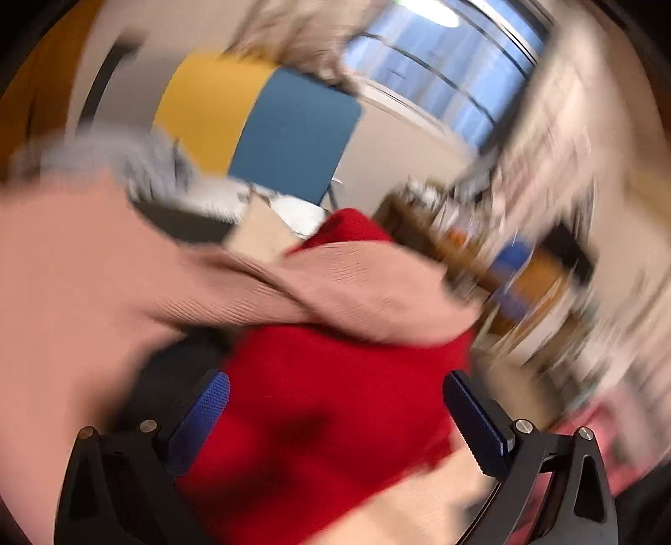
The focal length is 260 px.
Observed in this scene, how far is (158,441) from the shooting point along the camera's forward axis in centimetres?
5.5

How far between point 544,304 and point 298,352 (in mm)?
1981

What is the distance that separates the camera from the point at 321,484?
0.129m

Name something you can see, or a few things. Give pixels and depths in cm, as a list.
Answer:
- red garment (327, 402): 15.9 cm

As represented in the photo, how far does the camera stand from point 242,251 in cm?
29.5

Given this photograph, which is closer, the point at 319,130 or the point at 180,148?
the point at 180,148

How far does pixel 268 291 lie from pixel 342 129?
0.870m

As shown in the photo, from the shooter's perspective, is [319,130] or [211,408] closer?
[211,408]

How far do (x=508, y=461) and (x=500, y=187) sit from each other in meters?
1.505

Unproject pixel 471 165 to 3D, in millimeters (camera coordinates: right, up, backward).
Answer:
(784, 727, -1195)

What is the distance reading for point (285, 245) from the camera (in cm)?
33.0

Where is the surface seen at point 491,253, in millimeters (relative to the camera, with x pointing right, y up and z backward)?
(872, 218, -1231)

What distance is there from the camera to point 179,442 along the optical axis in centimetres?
6.1

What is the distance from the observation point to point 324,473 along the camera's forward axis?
0.134 meters

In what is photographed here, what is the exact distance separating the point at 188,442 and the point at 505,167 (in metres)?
1.565

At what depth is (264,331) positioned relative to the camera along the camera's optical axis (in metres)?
0.189

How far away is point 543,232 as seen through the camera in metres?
1.480

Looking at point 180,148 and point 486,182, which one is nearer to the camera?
point 180,148
